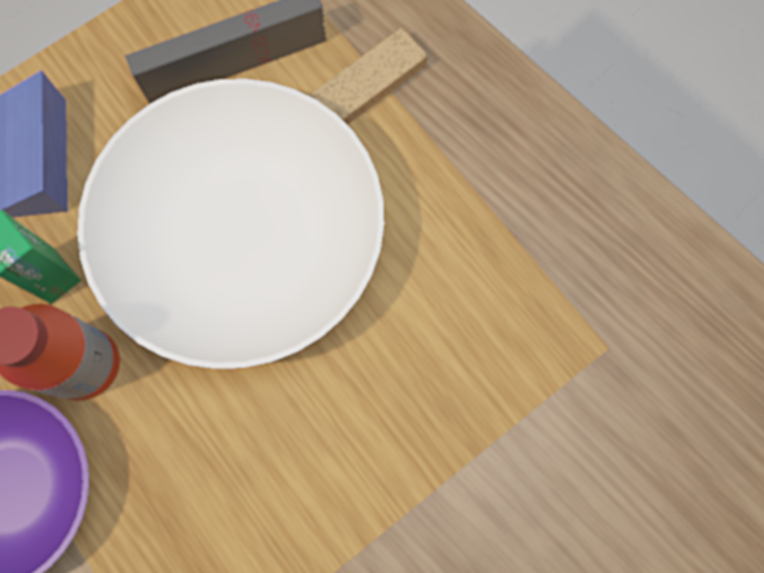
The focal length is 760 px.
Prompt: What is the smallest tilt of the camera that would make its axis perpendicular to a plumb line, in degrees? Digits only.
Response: 76

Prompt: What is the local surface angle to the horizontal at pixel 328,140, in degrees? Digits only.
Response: 51

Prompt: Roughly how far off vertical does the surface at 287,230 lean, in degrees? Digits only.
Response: 90

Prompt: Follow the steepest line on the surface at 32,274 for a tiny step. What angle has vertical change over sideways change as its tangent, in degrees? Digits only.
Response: 90

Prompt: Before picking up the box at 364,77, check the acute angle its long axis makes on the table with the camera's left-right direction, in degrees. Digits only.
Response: 40

